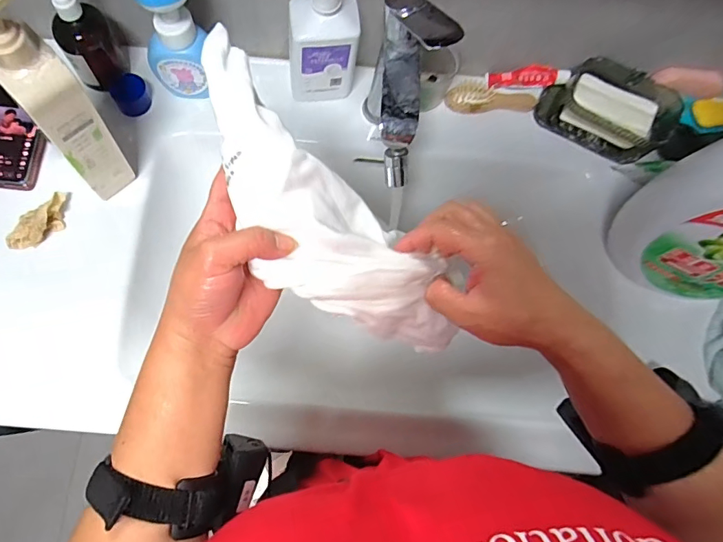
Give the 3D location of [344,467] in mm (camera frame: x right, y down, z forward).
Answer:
(-20, 196, 450)

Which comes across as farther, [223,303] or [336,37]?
[336,37]

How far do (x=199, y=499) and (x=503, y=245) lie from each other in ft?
0.864

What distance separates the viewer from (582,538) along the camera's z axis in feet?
0.695

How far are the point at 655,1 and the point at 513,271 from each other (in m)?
0.505

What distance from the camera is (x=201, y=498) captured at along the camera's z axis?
0.899 ft

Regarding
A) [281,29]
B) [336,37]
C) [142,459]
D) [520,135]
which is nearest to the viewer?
[142,459]

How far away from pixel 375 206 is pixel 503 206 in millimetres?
174

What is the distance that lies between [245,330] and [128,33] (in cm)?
52.8

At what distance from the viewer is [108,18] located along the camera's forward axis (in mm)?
540

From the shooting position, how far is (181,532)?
0.266m

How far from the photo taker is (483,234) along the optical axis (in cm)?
33.6

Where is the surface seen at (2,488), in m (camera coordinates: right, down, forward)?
(-1.137, 0.689, 1.284)

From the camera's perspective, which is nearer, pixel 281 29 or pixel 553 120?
pixel 281 29

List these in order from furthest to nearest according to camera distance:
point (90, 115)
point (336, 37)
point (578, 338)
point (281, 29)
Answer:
point (281, 29) > point (336, 37) > point (90, 115) > point (578, 338)

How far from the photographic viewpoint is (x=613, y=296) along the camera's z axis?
0.617 m

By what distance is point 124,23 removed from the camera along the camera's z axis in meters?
0.580

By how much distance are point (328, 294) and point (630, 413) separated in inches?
8.32

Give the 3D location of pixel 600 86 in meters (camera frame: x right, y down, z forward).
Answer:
(0.303, -0.240, 0.637)

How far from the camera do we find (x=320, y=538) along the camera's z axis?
0.691ft

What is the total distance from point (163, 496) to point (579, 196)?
1.977 feet

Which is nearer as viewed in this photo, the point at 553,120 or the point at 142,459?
the point at 142,459

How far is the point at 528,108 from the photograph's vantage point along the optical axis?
66.7 cm
